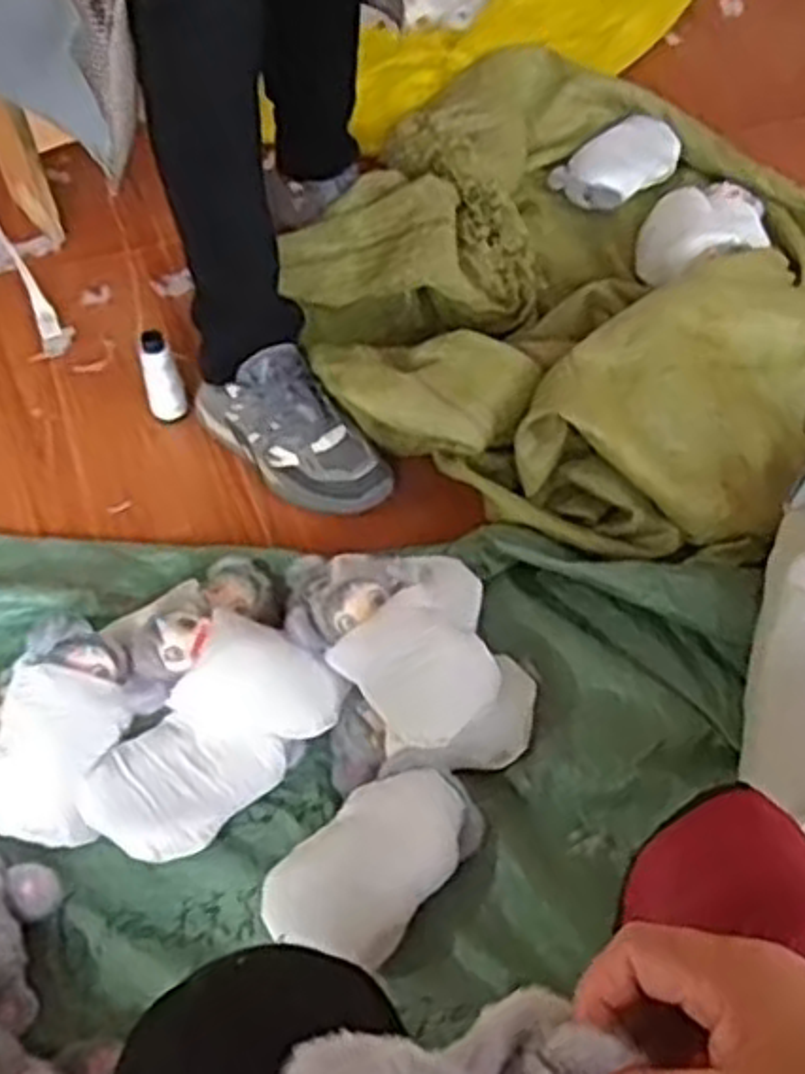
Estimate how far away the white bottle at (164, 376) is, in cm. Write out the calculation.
Endpoints: (150, 329), (174, 422)
Real size: about 10.7 cm
Apparent size = sqrt((174 - 150)^2 + (422 - 329)^2) = 96 px
Focal length: about 1090 px
Depth = focal length * real size / apparent size = 1090 * 10.7 / 96 = 121.5 cm
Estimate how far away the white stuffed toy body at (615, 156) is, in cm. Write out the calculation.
Endpoints: (561, 194), (676, 132)
Real size: about 18.2 cm
Apparent size = sqrt((676 - 561)^2 + (194 - 132)^2) = 131 px
Depth = focal length * real size / apparent size = 1090 * 18.2 / 131 = 151.4 cm
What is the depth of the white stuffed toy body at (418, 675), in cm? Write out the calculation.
Endpoints: (431, 555), (431, 764)
Real size: about 19.0 cm
Apparent size = 764 - 555 = 209 px
Depth = focal length * real size / apparent size = 1090 * 19.0 / 209 = 99.1 cm
